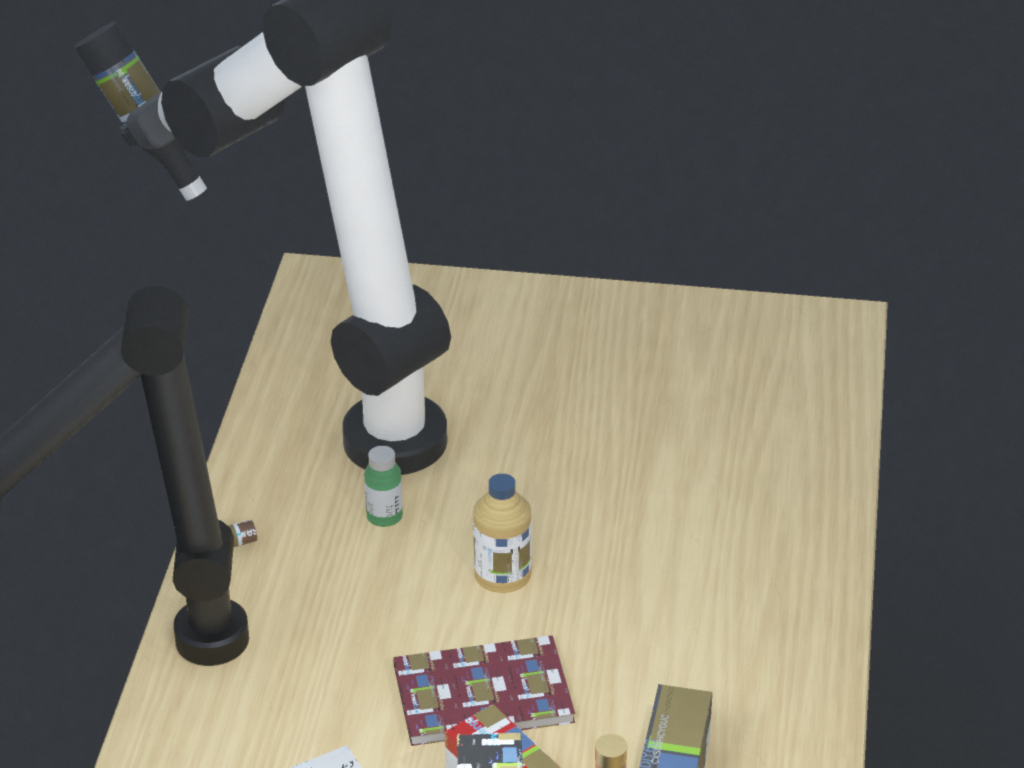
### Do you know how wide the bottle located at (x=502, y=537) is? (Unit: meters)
0.06

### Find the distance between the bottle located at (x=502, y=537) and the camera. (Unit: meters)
2.81

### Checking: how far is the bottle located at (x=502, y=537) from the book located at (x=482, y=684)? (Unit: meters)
0.17

